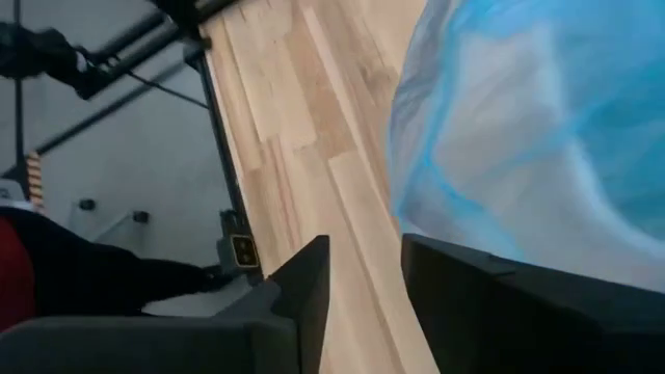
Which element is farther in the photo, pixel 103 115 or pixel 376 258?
pixel 103 115

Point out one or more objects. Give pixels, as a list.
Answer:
- blue film (540, 135)

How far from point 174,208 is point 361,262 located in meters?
1.40

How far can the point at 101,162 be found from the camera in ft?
6.03

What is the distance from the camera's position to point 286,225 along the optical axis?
461 millimetres

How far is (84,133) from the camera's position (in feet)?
6.38

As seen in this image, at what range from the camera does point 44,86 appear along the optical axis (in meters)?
2.21

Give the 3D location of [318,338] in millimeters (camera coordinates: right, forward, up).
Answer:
(-4, 86, -38)

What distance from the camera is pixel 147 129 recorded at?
1.76m

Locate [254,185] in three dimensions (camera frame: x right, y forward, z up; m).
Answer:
(-0.117, 0.493, 0.005)

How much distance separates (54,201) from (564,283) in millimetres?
2476

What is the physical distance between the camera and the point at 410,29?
45.8 cm

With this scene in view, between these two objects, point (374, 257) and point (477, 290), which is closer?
point (477, 290)

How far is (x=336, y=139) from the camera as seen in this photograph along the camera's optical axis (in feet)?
1.52

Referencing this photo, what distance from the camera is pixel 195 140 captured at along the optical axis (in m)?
1.62

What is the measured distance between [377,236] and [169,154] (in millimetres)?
1538

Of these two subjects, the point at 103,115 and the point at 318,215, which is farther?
the point at 103,115

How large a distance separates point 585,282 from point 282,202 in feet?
1.40
